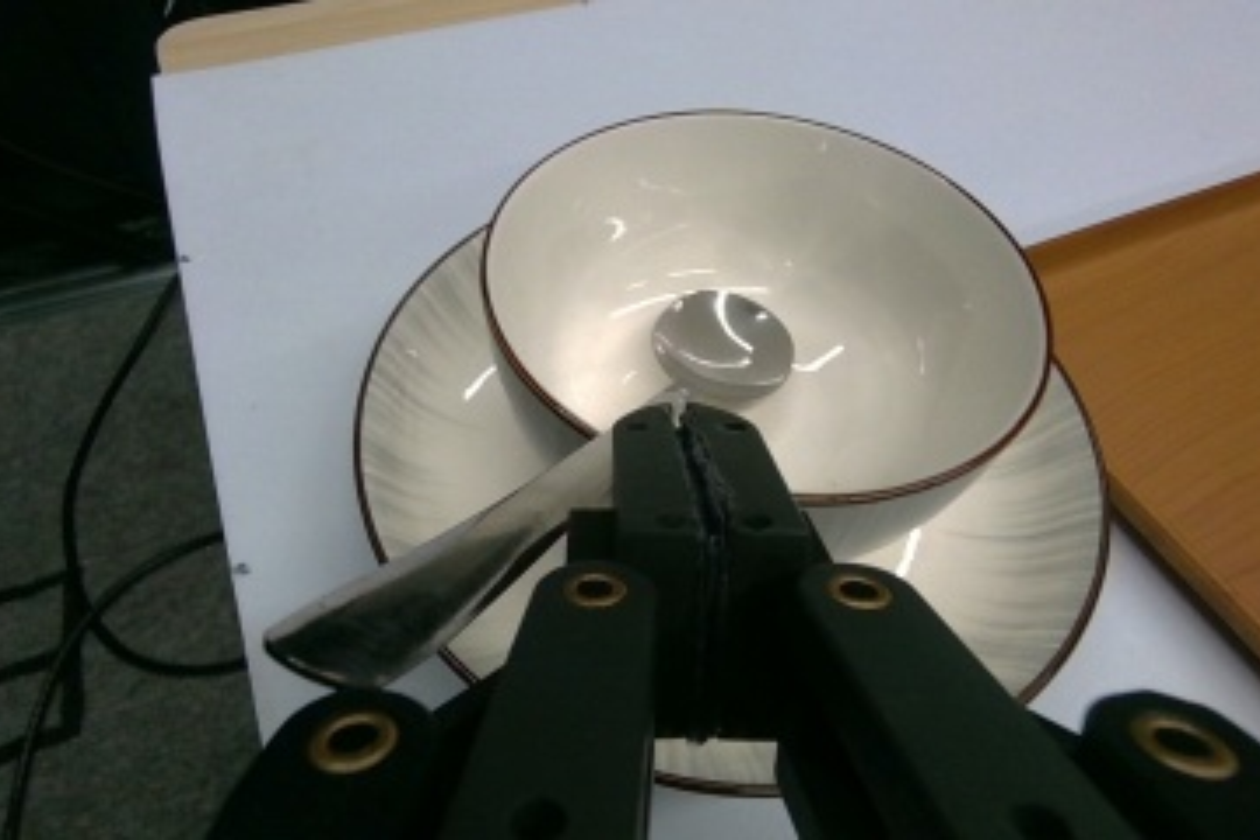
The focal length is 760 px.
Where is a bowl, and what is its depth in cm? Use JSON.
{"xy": [852, 225], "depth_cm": 18.8}
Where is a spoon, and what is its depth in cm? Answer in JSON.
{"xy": [722, 344], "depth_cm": 17.9}
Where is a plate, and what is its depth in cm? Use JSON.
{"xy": [428, 404], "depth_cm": 20.1}
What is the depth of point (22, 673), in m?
0.83
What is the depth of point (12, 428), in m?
1.02
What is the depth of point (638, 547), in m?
0.08
